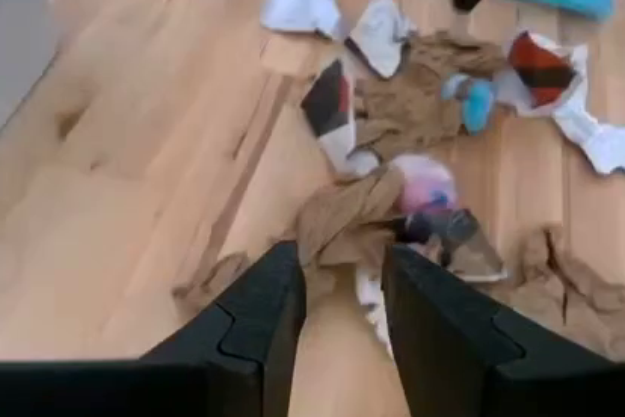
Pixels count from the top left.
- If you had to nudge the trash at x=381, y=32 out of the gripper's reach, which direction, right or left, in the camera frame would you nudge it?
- Right.
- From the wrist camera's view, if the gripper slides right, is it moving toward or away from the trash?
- Toward.
